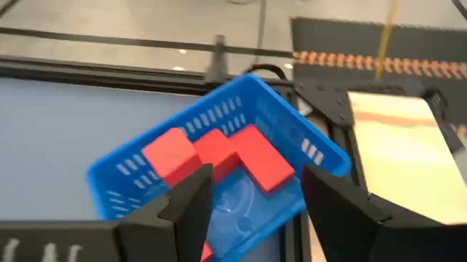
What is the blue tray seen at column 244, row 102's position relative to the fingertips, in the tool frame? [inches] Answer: 0.1 in to the left, 0.2 in up, 4.4 in forward
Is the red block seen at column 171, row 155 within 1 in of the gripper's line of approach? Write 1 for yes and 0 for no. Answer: 0
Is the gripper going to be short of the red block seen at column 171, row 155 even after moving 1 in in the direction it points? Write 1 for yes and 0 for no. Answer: 1
